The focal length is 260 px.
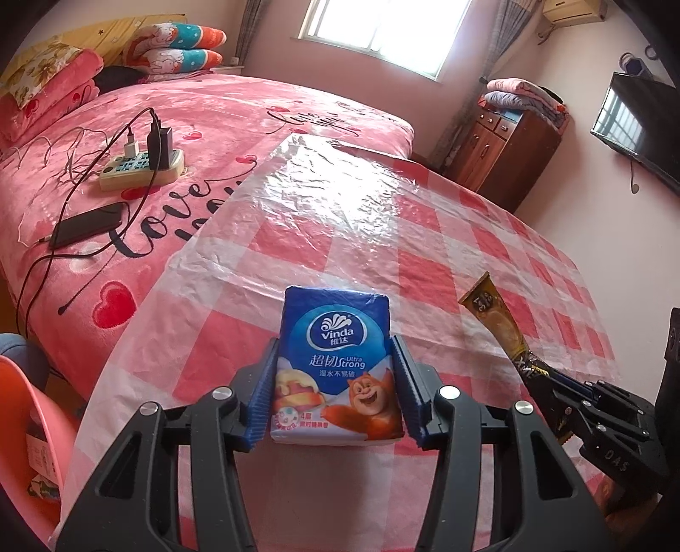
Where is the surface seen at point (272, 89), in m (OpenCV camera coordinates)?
(-0.327, -0.968, 1.059)

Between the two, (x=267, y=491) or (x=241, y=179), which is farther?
(x=241, y=179)

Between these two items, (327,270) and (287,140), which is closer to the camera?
(327,270)

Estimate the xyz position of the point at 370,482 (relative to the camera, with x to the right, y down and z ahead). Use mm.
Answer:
(16, 98, 96)

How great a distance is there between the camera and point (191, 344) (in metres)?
0.118

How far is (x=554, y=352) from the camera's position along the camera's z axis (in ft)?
0.637

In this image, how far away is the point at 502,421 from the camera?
65 mm

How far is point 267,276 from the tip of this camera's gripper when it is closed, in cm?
6.5

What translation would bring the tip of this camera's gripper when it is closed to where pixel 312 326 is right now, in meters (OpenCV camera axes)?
(-0.010, -0.014, -0.019)

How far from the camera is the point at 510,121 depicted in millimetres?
1073

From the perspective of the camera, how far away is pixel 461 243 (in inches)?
10.54

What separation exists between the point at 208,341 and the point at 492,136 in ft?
6.177

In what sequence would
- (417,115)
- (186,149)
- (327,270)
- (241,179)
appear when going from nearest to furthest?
(327,270) → (241,179) → (186,149) → (417,115)

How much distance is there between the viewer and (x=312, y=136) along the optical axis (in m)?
0.355

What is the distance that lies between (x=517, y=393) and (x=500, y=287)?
11.9 centimetres

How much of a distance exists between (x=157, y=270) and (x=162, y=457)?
0.241 metres

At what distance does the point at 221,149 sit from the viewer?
0.470 metres

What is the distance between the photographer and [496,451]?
0.200 ft

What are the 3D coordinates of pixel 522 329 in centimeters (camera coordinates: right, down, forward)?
(17.9, 5.0, 20.1)

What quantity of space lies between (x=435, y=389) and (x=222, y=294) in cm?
12.3

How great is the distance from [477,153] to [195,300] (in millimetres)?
1955

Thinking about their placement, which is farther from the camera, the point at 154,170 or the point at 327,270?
the point at 154,170

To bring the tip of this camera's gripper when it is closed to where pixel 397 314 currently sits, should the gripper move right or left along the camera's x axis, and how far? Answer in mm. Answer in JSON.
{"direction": "right", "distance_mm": 42}

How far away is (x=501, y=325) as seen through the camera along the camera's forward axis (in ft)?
0.520

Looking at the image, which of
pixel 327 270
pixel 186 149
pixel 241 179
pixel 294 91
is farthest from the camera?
pixel 294 91

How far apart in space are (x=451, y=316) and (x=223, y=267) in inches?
6.60

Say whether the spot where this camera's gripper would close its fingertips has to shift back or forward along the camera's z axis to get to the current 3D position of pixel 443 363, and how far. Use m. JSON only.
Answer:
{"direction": "forward", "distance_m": 0.024}
